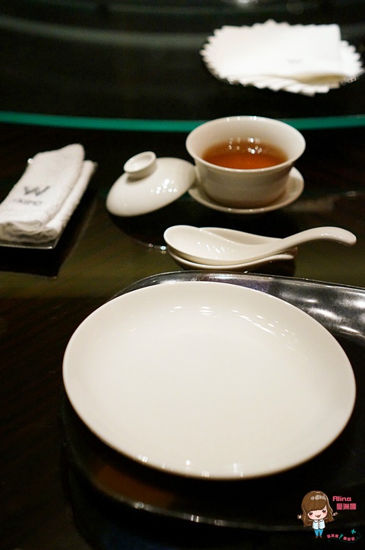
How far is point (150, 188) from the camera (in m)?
0.66
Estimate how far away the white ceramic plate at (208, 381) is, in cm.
47.5
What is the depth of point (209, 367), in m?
0.46
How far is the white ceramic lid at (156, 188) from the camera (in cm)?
66.8
